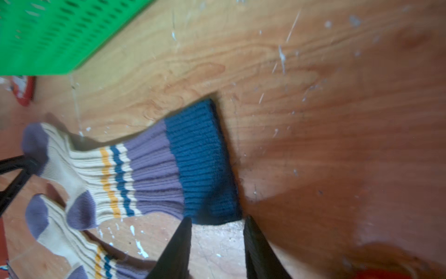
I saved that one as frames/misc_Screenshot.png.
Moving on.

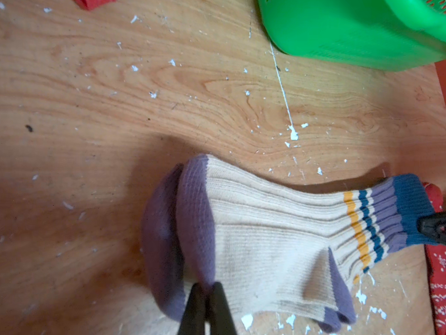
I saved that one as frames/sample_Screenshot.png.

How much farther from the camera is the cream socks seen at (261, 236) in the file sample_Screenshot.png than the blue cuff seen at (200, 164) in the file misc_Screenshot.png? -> 3.9 centimeters.
